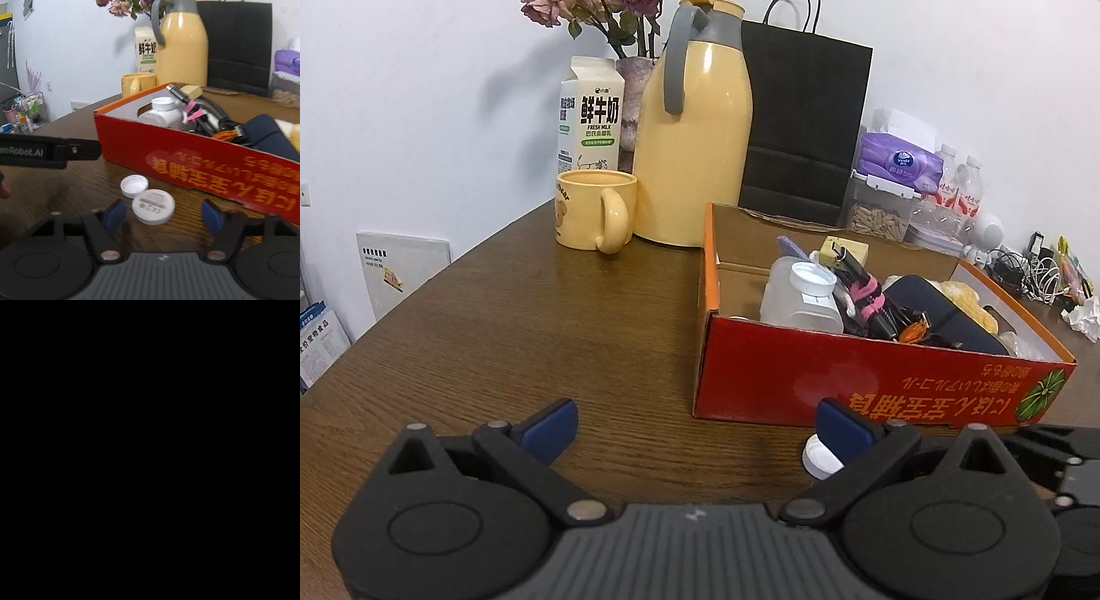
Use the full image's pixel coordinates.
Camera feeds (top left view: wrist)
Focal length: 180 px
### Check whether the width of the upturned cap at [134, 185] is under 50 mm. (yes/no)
yes

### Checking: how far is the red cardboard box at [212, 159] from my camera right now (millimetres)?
155 mm

